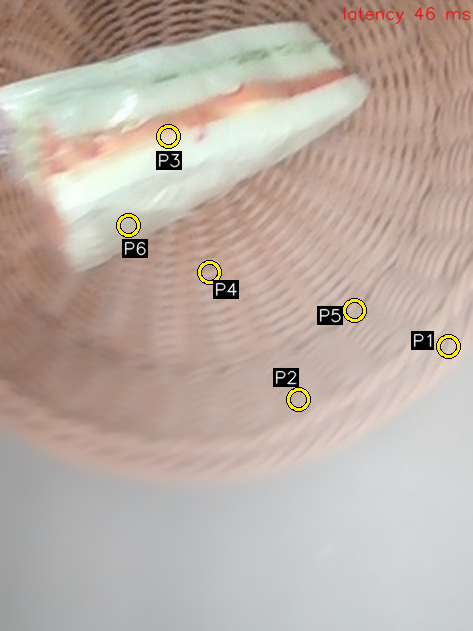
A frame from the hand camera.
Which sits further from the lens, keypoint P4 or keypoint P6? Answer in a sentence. Of keypoint P6 and keypoint P4, the one sitting further away is keypoint P4.
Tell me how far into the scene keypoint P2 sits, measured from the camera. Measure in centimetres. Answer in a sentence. The estimated depth of keypoint P2 from the camera is 32.9 centimeters.
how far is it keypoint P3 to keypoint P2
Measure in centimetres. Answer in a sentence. The Euclidean distance from keypoint P3 to keypoint P2 measures 12.1 centimeters.
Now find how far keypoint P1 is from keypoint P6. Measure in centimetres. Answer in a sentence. The 3D distance between keypoint P6 and keypoint P1 comes to 12.6 centimeters.
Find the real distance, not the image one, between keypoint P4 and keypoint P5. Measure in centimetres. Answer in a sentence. The distance of keypoint P4 from keypoint P5 is about 6.5 centimeters.
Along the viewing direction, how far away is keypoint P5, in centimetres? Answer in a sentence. Keypoint P5 lies at roughly 35.1 centimeters from the camera.
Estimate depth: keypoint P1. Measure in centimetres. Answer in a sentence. In camera coordinates, keypoint P1 has a depth of 30.7 centimeters.
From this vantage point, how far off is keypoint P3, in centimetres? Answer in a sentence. The camera is separated from keypoint P3 by 27.2 centimeters.
